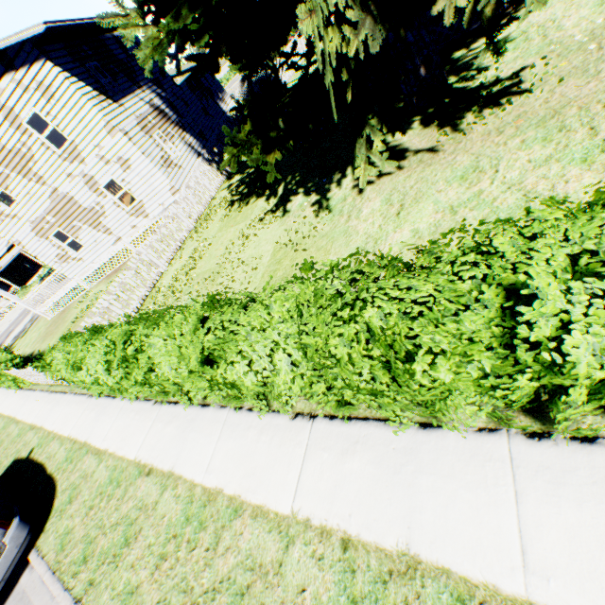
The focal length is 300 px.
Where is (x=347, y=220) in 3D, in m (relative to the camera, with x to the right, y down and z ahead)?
(1.00, -1.82, 6.73)

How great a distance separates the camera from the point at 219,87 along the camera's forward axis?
92.2 feet

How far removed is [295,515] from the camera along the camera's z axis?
3482 mm

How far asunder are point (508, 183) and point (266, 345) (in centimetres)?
454

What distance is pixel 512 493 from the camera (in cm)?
255

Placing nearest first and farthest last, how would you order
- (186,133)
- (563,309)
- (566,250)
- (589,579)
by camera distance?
(563,309) < (566,250) < (589,579) < (186,133)

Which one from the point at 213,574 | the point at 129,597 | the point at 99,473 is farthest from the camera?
the point at 99,473

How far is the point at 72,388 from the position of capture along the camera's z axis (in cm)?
1028

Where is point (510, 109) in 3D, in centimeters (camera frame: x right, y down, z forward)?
(394, -366, 572)

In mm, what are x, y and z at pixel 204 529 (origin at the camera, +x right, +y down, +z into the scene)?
(-1311, 3047, 4055)

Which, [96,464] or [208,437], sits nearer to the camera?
[208,437]

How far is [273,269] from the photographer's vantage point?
734 cm

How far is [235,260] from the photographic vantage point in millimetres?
8984

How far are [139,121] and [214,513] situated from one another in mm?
17666

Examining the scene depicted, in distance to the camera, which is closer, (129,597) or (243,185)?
(129,597)

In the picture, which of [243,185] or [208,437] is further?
[243,185]

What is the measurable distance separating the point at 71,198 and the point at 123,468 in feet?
50.8

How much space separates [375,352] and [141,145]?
16.6m

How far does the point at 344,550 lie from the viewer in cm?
300

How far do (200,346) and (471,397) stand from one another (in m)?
2.80

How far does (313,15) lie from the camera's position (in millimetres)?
3459

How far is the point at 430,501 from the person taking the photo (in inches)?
112

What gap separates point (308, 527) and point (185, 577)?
190 centimetres
